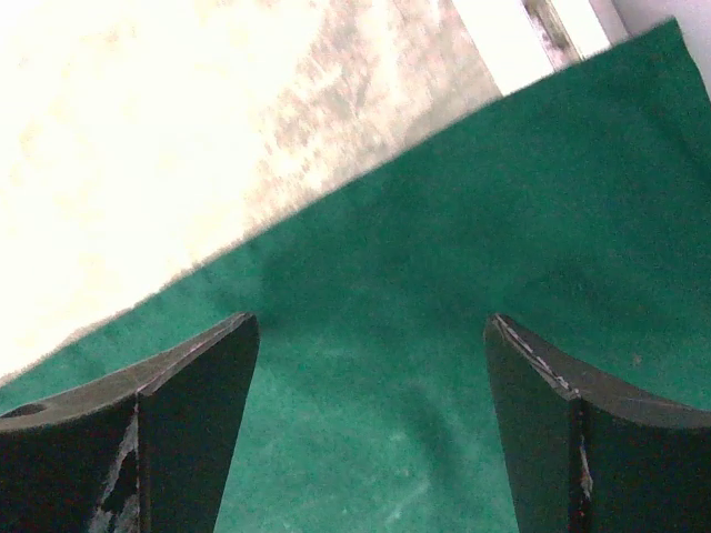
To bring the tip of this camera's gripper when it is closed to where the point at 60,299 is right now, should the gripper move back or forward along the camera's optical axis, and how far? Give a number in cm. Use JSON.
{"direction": "forward", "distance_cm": 2.9}

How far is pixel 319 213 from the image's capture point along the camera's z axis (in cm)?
15.8

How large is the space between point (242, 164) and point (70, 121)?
6.3 cm

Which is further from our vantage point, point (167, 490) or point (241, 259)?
point (241, 259)

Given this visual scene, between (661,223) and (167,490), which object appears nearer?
(167,490)

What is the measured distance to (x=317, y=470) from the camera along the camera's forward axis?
0.548 feet

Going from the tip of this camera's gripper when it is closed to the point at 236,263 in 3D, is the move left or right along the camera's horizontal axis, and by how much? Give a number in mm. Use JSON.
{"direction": "left", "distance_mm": 45}

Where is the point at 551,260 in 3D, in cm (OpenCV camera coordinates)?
(6.1, -0.2, 14.6)

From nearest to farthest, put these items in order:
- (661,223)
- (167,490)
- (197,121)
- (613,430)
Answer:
1. (613,430)
2. (167,490)
3. (661,223)
4. (197,121)

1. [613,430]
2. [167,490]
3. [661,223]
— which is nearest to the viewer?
[613,430]

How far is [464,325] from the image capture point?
153 millimetres

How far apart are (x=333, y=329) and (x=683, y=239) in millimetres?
113

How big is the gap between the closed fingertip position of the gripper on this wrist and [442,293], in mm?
25

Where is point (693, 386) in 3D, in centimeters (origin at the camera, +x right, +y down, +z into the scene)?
(10.7, 3.8, 14.4)

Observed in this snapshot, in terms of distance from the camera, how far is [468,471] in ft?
0.518

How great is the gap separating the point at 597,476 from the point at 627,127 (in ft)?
0.375

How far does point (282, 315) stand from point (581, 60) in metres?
0.125

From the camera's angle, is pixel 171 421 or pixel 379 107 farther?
pixel 379 107

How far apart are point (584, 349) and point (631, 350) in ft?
0.047

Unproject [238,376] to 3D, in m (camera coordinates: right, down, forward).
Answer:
(-0.032, 0.031, 0.137)

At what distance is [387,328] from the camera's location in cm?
15.7

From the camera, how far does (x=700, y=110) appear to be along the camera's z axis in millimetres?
141

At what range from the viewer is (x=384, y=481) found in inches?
6.43

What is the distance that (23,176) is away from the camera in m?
0.175

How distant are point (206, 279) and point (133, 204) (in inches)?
1.41

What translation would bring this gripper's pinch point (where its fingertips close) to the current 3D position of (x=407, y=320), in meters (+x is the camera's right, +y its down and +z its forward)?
(0.012, -0.001, 0.006)

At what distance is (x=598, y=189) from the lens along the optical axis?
14.2 centimetres
